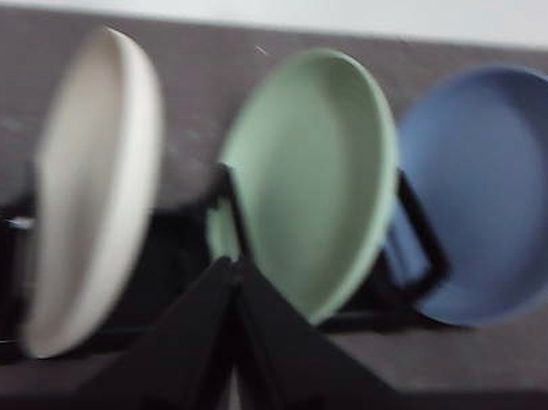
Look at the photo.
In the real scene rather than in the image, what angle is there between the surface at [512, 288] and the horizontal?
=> 77°.
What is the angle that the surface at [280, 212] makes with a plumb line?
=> 26°.
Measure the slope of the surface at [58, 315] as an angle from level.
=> 69°.
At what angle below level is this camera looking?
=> 46°.
